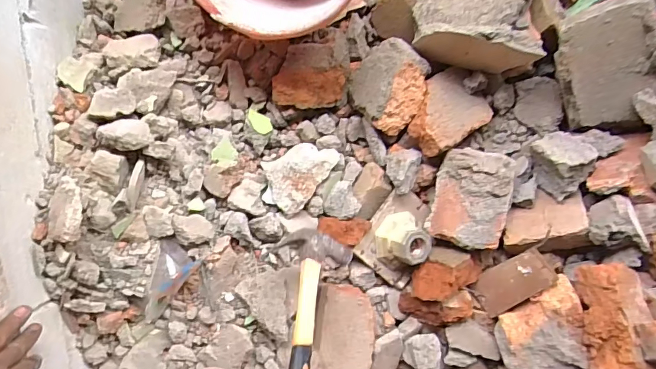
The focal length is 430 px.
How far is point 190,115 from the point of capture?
24.83 inches

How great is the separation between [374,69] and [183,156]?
307mm

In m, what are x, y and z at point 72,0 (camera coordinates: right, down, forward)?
(-0.381, -0.274, 0.641)

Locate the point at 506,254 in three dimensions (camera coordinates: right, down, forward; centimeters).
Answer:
(27.6, 10.8, 66.5)

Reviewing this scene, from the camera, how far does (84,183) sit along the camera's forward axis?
54.3 centimetres

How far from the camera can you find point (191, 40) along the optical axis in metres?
0.641

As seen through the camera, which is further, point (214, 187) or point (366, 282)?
point (366, 282)

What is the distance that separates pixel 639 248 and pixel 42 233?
76.9cm

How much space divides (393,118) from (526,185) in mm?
222

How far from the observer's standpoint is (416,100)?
2.114 feet

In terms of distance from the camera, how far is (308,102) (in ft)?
2.154

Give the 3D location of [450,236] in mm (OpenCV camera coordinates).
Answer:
(181, 78, 637)

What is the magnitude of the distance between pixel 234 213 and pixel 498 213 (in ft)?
1.246

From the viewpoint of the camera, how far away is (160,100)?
0.613 meters

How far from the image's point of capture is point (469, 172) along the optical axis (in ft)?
2.072

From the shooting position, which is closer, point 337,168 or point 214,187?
point 214,187

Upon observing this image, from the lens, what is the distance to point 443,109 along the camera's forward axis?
2.113 ft

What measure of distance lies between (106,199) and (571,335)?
2.146 ft

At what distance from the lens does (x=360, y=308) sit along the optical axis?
62.5cm

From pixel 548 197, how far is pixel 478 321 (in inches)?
8.60
